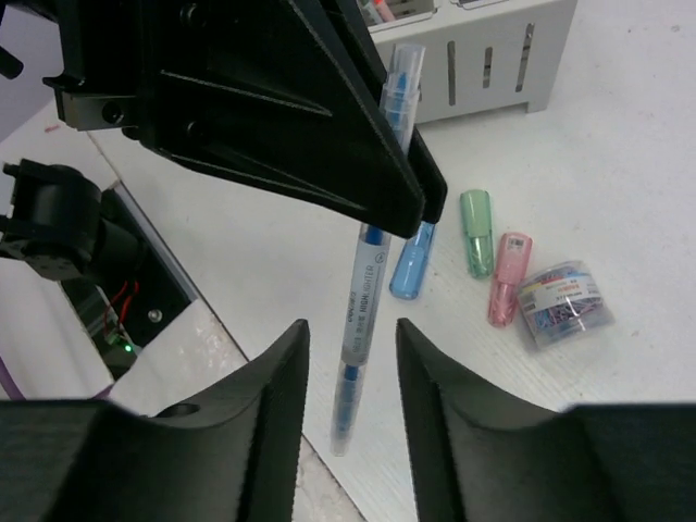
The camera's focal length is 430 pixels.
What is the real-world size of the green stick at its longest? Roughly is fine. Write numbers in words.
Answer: nine centimetres
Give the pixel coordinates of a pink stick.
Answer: column 508, row 278
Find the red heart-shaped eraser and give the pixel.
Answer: no red heart-shaped eraser visible
